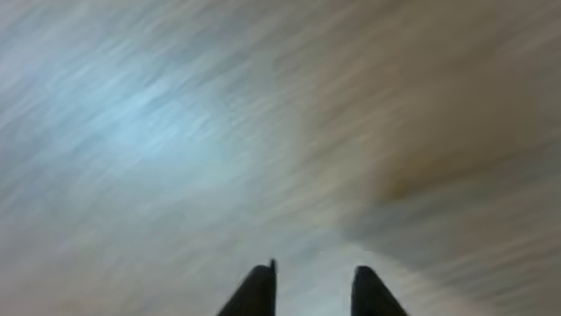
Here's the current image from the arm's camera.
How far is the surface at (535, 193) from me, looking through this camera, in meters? 0.101 meters.
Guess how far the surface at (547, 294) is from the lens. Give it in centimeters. 10.8 centimeters.
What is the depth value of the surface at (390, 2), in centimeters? 9.6 centimeters.
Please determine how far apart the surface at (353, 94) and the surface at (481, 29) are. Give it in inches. 1.3 inches.
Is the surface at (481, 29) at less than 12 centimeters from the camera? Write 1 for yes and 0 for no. 1
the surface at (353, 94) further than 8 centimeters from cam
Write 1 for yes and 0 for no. 1
